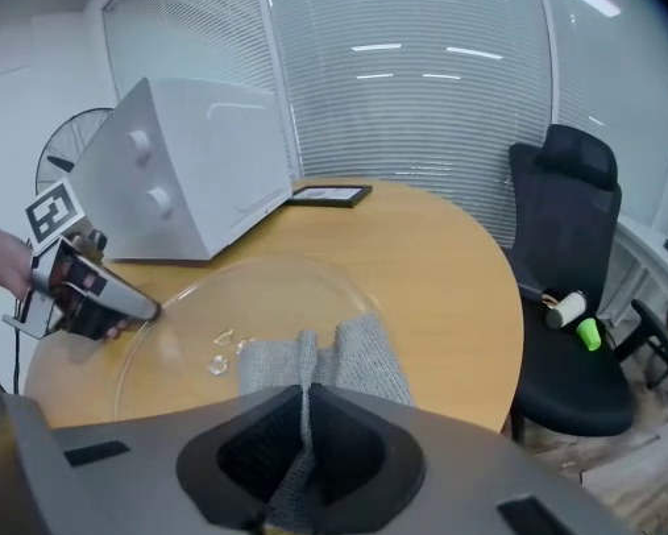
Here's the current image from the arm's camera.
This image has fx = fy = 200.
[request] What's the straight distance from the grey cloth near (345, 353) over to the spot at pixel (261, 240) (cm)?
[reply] 26.3
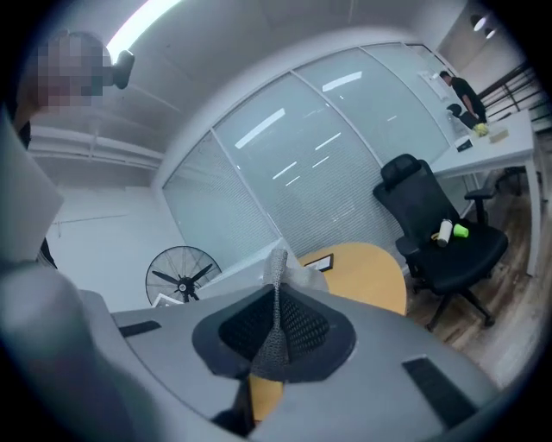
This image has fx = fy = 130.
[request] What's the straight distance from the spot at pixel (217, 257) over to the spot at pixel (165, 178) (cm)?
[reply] 132.5
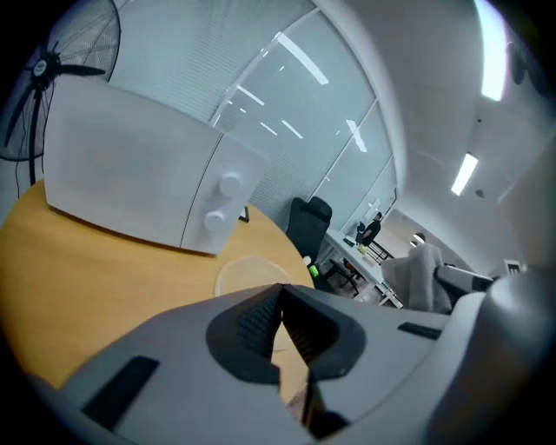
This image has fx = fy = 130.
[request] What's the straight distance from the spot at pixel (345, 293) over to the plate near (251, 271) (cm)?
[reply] 227.2
